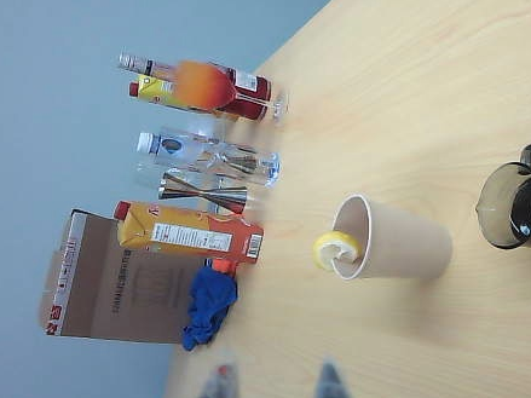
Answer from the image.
**Question:** To reach the paper cup from the image centre, should the gripper move towards or away from the image's left edge?
1. towards
2. away from
**Answer:** 2. away from

**Question:** Suppose a sheet of paper hides the photo's left half. Would most of the paper cup be hidden?
1. yes
2. no
**Answer:** 2. no

